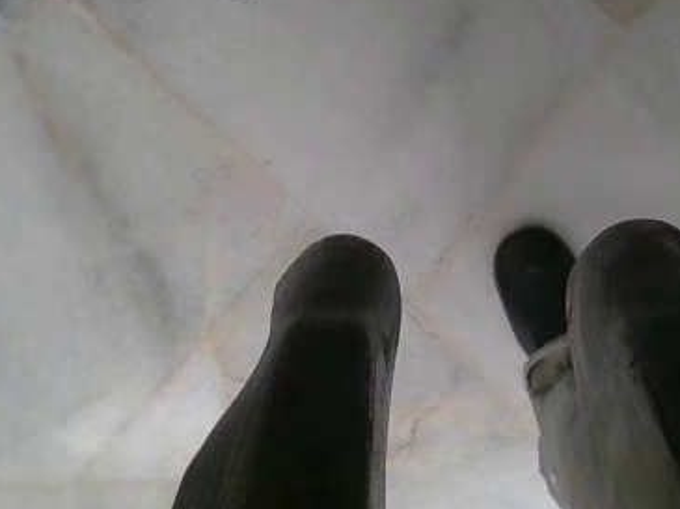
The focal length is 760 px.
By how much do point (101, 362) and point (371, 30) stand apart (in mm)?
364

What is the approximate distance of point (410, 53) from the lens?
59.7cm

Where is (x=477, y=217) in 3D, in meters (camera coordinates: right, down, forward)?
(0.111, -0.030, 0.605)

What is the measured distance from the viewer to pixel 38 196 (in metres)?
0.676

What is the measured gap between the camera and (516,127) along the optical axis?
590 millimetres

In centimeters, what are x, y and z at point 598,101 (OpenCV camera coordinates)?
(20.3, -12.0, 57.6)

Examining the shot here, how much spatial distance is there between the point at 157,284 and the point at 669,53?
457mm

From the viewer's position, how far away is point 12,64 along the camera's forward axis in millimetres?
663

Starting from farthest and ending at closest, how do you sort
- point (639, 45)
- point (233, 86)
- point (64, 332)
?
point (64, 332), point (233, 86), point (639, 45)

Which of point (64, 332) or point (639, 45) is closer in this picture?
point (639, 45)

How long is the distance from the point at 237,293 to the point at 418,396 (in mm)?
173

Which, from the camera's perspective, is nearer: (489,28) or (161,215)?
(489,28)

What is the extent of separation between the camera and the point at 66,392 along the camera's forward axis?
698 mm

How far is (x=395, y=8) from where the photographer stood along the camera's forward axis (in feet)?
1.954

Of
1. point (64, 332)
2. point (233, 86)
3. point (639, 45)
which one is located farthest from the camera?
point (64, 332)

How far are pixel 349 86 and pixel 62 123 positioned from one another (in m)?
0.243

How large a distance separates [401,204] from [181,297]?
20.3cm

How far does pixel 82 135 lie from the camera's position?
2.163 ft

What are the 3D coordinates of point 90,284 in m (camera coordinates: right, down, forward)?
(-0.209, 0.025, 0.678)

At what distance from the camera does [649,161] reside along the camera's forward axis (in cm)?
57.6

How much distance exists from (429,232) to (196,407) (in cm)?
25.2

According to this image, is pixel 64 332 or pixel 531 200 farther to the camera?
pixel 64 332

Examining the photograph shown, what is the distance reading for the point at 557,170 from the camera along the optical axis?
0.589 m
